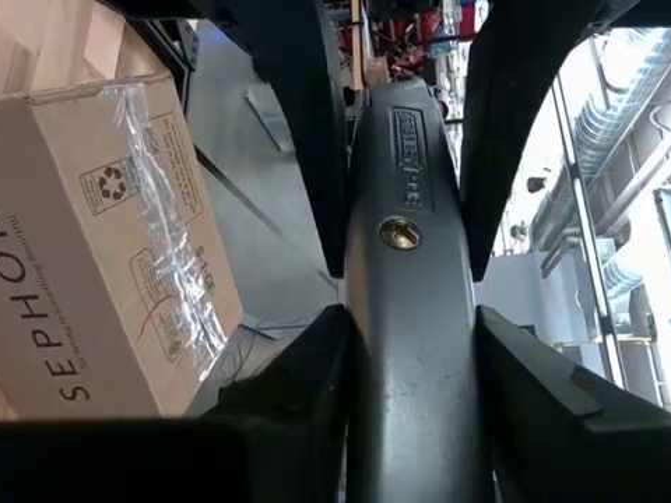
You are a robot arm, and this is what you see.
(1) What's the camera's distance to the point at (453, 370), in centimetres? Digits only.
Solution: 8.6
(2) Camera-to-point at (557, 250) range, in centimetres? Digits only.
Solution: 456.2
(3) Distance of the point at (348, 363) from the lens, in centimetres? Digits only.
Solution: 9.0
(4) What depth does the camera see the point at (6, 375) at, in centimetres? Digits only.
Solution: 36.3
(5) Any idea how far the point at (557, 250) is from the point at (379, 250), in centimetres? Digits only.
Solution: 502.0
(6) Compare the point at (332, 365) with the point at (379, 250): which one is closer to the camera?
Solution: point at (332, 365)
